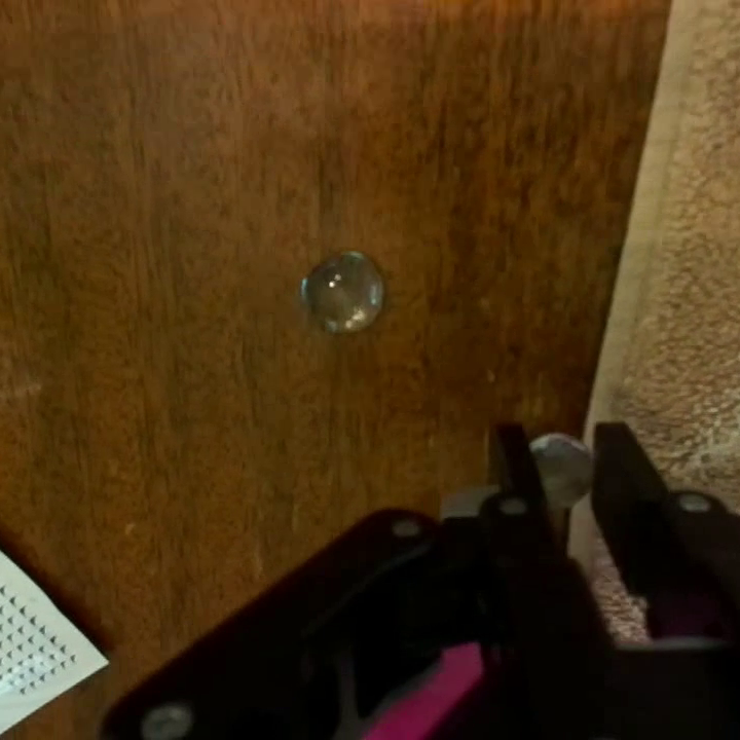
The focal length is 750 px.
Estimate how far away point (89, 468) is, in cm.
19.4
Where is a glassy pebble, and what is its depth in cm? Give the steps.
Position in the image: (343, 284)
Opposite edges: (310, 312), (380, 276)
Apparent size = √((380 - 310)² + (312 - 276)²) = 79 px
Physical size ≈ 1.9 cm
Depth = focal length × physical size / apparent size = 750 × 1.9 / 79 = 18.0 cm
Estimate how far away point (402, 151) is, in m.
0.171
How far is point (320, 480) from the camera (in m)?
0.194
